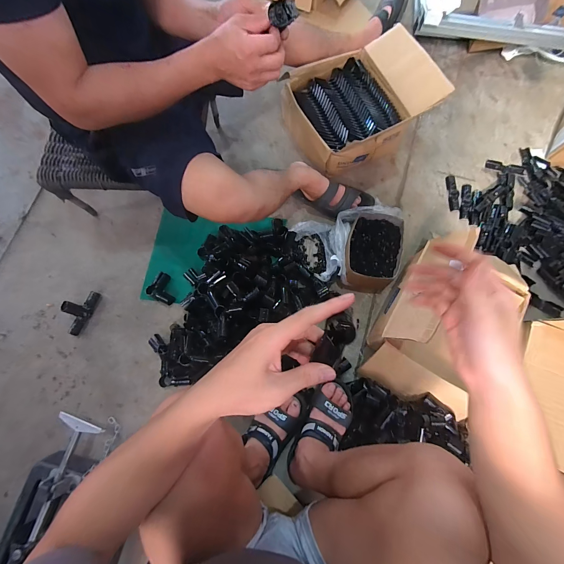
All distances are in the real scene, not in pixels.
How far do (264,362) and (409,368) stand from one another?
0.566 meters

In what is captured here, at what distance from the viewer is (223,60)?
1.583ft

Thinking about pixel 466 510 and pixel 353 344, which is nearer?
pixel 466 510

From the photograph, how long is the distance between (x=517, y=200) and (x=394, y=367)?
70.2cm

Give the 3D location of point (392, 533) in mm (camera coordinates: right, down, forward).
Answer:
(137, 311, 342)

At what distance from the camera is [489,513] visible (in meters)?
0.303

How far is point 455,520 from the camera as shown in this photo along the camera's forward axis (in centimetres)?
31.5

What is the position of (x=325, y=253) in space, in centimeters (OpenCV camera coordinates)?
(13.2, -8.5, 83.4)

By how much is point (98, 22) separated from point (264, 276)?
0.578 m

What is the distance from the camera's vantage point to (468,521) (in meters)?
0.312

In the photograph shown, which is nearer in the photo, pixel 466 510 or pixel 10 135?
pixel 466 510

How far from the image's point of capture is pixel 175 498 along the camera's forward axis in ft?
1.097

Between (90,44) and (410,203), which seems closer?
(90,44)

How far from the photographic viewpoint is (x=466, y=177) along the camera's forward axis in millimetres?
932

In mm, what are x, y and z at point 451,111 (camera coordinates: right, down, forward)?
(625, -628, 1016)

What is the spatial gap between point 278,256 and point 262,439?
48.5cm

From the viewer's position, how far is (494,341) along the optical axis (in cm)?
25.8

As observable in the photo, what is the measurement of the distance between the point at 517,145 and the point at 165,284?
4.186 ft

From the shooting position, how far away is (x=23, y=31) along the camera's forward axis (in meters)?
0.368

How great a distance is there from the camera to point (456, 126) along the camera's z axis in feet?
3.284

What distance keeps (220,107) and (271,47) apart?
0.615m

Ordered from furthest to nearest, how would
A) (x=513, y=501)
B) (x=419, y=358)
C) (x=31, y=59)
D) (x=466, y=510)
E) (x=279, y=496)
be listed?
(x=419, y=358), (x=279, y=496), (x=31, y=59), (x=466, y=510), (x=513, y=501)

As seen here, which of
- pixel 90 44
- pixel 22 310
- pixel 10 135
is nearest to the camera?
pixel 90 44
